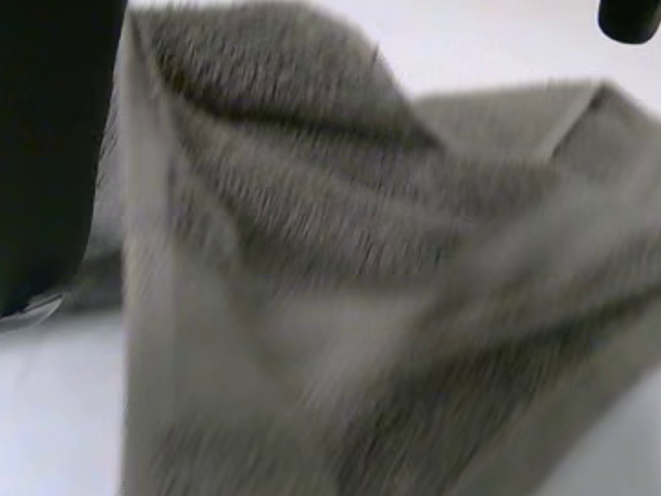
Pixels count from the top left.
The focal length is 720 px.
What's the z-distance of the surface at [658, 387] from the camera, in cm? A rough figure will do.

Approx. 24 cm.

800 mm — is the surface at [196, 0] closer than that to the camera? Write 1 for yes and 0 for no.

1

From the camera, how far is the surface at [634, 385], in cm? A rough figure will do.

Approx. 25 cm.

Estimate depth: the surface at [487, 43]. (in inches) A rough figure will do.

Approx. 19 in.

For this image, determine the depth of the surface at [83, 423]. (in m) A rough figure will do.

Approx. 0.22 m.

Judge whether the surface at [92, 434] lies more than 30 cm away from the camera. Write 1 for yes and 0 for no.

0

